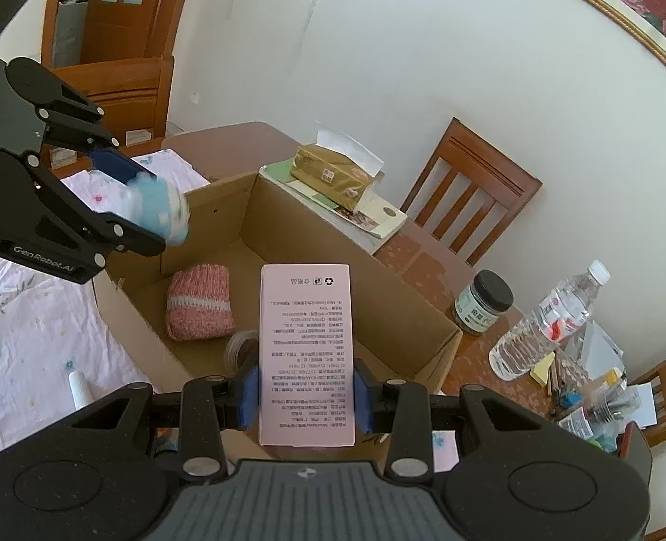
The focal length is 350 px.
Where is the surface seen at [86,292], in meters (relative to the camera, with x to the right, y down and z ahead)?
(-0.258, 0.021, 0.303)

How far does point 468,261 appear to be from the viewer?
3.994 feet

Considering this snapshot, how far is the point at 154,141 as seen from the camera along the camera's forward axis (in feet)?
1.80

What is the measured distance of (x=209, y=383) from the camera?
91 mm

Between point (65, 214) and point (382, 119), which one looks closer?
point (65, 214)

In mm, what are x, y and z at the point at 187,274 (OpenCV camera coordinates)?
(-148, 3, 337)

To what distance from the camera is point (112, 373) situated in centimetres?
26.4

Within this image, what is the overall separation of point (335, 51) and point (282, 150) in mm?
862

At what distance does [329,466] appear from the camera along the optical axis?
57mm

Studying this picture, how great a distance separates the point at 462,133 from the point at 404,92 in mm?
273

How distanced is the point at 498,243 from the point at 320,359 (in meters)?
1.26

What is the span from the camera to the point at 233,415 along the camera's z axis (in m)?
0.09

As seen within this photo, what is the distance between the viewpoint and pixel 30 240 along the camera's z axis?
103mm

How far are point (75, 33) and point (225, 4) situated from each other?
1302 millimetres

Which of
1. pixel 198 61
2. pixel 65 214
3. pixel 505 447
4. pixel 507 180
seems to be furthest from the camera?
pixel 198 61

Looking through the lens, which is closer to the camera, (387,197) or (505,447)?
(505,447)

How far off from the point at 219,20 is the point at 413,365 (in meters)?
1.91

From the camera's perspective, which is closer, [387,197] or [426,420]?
[426,420]

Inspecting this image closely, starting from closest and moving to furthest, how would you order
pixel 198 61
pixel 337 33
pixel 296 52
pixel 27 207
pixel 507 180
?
pixel 27 207, pixel 507 180, pixel 337 33, pixel 296 52, pixel 198 61

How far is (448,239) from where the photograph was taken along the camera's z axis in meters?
1.26

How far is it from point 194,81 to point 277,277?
206.8 cm

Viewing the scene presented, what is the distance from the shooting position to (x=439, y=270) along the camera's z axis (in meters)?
0.60

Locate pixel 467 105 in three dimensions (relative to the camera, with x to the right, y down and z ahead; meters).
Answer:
(0.482, -0.582, 1.085)
